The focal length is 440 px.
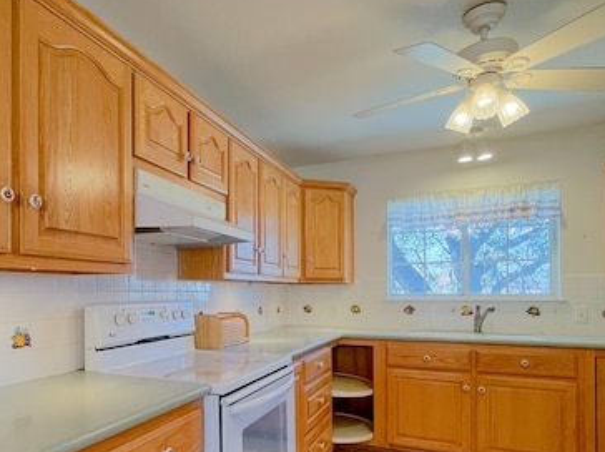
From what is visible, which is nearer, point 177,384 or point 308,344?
point 177,384

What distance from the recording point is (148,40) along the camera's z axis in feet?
6.61

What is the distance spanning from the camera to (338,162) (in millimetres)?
4083

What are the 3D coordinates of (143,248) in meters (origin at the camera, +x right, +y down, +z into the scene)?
(-0.79, 0.11, 2.10)

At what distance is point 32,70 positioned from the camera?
1151 mm

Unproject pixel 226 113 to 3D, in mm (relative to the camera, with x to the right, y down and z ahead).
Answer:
(-503, -690, 2905)

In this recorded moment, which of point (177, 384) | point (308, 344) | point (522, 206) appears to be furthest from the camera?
point (522, 206)

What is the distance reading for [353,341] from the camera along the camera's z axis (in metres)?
3.30

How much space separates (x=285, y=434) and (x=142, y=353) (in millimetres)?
760

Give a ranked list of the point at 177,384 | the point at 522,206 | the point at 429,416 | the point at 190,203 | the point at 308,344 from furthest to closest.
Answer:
the point at 522,206, the point at 429,416, the point at 308,344, the point at 190,203, the point at 177,384

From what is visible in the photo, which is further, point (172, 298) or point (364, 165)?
point (364, 165)

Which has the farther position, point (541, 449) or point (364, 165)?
point (364, 165)

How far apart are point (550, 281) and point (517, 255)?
0.91 ft

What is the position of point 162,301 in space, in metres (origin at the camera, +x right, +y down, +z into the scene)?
(-0.70, 0.38, 2.10)

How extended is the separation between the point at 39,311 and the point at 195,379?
623 mm

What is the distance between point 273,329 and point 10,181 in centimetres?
277

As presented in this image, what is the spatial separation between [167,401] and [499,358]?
2.48 meters

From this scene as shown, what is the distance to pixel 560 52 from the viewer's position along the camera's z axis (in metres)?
1.94

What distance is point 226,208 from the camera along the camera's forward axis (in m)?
2.32

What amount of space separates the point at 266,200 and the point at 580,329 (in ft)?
7.77

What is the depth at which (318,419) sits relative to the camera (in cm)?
266

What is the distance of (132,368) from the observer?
5.45 feet

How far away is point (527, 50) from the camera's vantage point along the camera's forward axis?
1.96 meters
